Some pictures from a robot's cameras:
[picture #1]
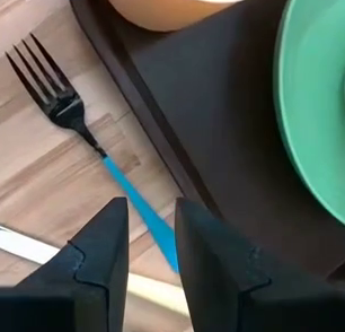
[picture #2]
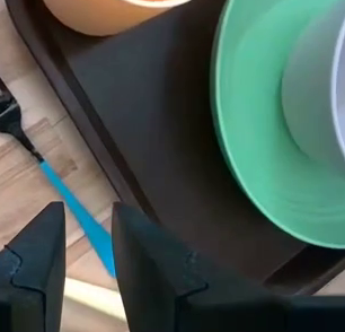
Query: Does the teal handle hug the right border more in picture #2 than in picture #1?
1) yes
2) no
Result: 2
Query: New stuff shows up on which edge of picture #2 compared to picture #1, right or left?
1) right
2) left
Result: 1
